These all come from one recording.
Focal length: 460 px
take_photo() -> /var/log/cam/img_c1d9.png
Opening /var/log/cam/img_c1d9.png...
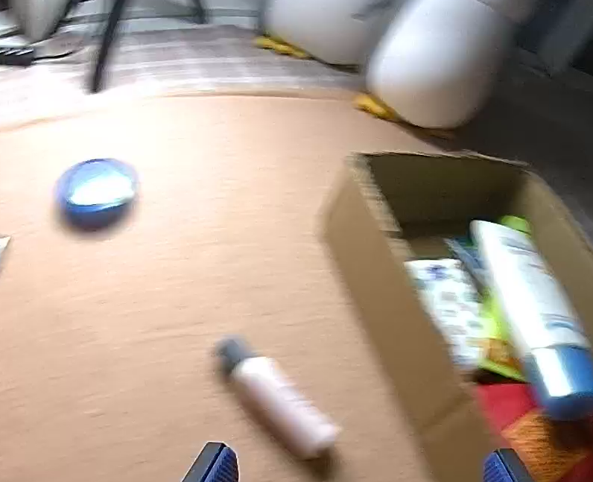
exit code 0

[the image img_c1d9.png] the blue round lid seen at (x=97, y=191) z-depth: 26.8 cm
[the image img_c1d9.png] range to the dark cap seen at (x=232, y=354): 22.1 cm
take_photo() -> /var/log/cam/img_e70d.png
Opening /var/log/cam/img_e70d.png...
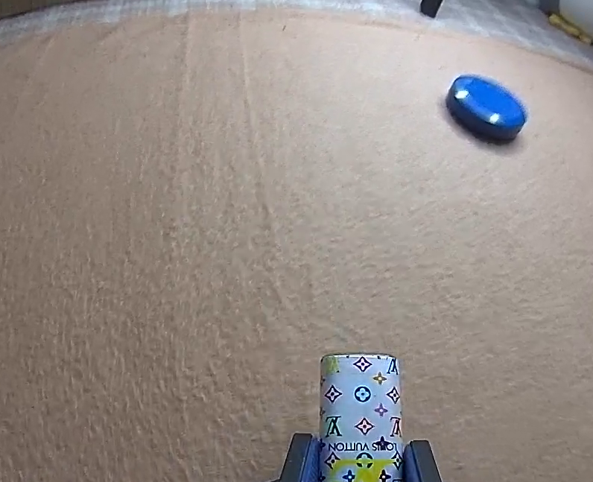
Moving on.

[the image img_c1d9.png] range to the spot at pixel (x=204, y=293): 25.6 cm
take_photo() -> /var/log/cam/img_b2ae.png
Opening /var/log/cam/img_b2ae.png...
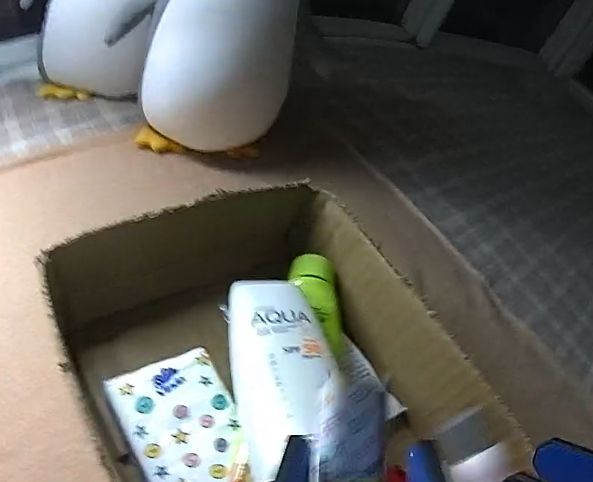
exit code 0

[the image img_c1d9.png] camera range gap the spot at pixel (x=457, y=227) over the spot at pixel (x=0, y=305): 13.1 cm
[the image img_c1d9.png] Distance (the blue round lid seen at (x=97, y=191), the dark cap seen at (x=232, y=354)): 13.6 cm
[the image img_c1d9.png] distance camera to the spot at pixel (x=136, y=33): 44.2 cm
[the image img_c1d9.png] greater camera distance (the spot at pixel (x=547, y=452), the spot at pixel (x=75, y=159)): the spot at pixel (x=75, y=159)
